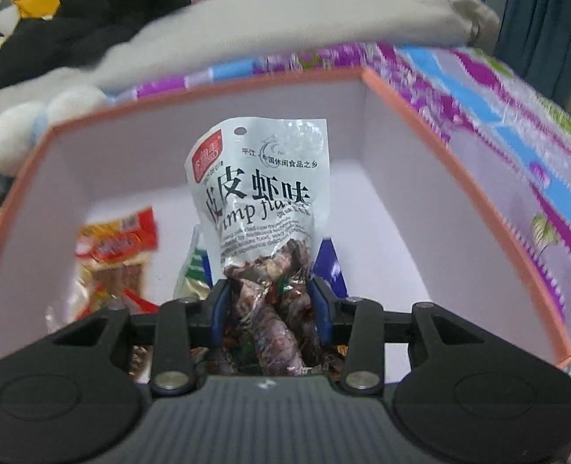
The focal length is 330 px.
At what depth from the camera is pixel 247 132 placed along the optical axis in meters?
0.168

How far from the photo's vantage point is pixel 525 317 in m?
0.144

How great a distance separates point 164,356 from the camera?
0.065 meters

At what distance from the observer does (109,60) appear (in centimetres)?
53.3

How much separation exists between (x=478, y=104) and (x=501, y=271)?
0.440 metres

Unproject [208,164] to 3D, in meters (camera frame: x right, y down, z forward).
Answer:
(-0.040, -0.035, 0.167)

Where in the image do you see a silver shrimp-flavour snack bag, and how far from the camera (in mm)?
(263, 192), 158 mm

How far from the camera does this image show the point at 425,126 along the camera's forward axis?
228 mm

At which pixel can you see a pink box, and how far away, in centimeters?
(427,133), 22.6 centimeters

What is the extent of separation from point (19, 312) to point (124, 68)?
0.454 meters

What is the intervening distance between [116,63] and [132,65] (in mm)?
76

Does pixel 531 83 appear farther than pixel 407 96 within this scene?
Yes

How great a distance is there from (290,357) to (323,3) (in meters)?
0.747

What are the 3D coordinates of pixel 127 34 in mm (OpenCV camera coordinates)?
(-372, -461, 601)

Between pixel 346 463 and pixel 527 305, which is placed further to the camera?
pixel 527 305

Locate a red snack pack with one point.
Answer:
(118, 240)

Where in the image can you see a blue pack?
(331, 262)

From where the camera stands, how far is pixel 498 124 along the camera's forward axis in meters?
0.432

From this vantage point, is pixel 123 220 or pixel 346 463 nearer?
pixel 346 463

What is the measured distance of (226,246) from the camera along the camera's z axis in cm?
14.4

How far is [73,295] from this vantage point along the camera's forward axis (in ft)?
0.874
